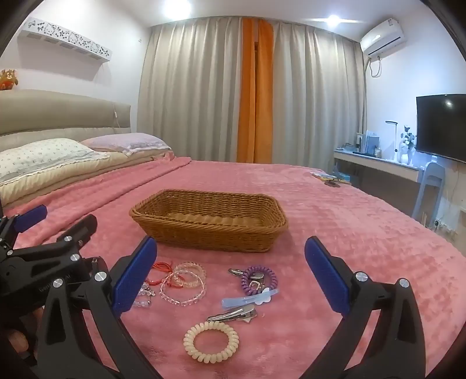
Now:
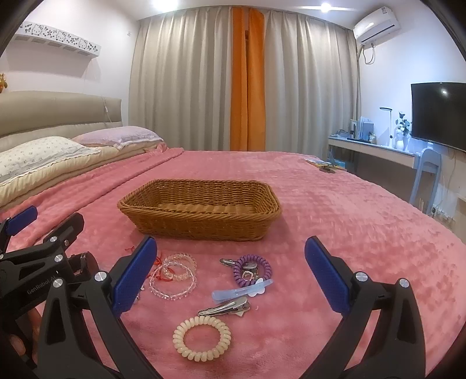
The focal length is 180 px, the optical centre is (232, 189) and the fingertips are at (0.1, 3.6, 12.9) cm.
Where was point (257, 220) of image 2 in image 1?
[264, 233]
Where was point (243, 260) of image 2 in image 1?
[251, 270]
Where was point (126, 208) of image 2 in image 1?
[138, 216]
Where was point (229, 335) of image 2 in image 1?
[237, 339]
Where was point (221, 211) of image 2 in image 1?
[230, 223]
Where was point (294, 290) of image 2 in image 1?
[298, 299]
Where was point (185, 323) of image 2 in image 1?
[196, 328]
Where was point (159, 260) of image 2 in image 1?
[169, 268]
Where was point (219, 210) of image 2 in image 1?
[227, 222]
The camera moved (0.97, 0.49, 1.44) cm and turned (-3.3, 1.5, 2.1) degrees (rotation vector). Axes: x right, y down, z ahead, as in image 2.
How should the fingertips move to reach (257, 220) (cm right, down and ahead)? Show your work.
Match in image 1: (264, 233)
Lens distortion: small
Corrected for the turn = (264, 233) rotated by (3.3, -1.5, -2.1) degrees = (260, 221)
Shift in x = 260 - 257 = 3 px, too small to triangulate
Depth by eye: about 25.5 cm
Right of the camera = (x - centre x) * depth / focal length = (257 - 232) * 25.5 / 180 = 3.5 cm
Down from the camera = (y - centre y) * depth / focal length = (220 - 189) * 25.5 / 180 = 4.4 cm
Offset = (right, down, depth) - fingertips = (3.5, 4.4, 25.5) - (0.1, 3.6, 12.9) = (3.4, 0.8, 12.6) cm
Between the fingers? no
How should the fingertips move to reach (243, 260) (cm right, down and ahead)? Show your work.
Match in image 1: (251, 270)
Lens distortion: small
Corrected for the turn = (251, 270) rotated by (3.3, -1.5, -2.1) degrees = (249, 257)
Shift in x = 249 - 243 = 6 px, too small to triangulate
Depth by eye: about 23.4 cm
Right of the camera: about 1.6 cm
Down from the camera: about 9.7 cm
Offset = (right, down, depth) - fingertips = (1.6, 9.7, 23.4) - (0.1, 3.6, 12.9) = (1.5, 6.1, 10.5) cm
Between the fingers? no
